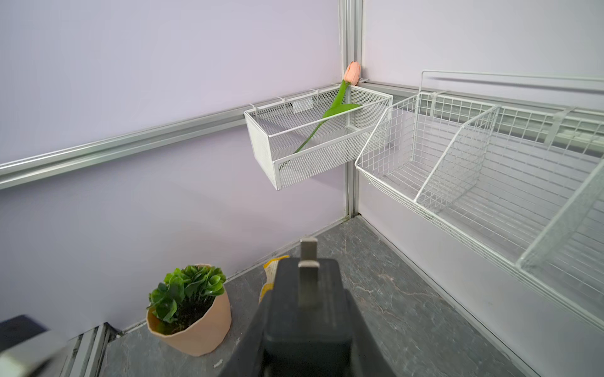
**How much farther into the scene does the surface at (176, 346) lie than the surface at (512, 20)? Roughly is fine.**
around 13 centimetres

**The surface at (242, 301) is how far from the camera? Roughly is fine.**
around 52 centimetres

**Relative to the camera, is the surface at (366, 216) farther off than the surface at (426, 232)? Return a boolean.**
true

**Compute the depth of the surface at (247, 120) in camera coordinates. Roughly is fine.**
around 42 centimetres

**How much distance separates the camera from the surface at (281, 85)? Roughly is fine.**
around 46 centimetres

